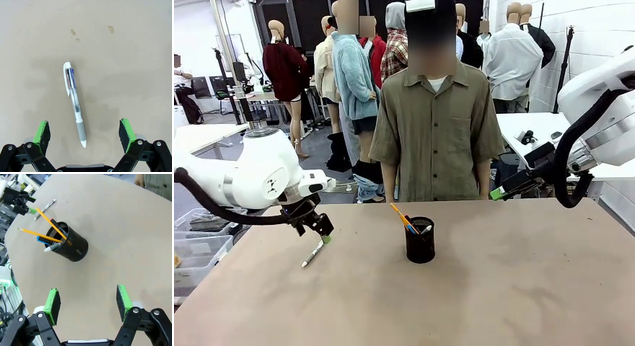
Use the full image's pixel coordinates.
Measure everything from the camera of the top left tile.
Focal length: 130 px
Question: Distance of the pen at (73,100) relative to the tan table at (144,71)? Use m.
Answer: about 0.120 metres

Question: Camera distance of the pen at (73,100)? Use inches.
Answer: about 7.5 inches

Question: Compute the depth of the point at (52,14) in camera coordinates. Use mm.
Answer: about 176 millimetres

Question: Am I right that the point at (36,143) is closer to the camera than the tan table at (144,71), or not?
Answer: yes

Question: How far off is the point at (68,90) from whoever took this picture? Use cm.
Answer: about 19.1 centimetres

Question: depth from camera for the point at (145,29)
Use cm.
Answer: about 18.1 centimetres

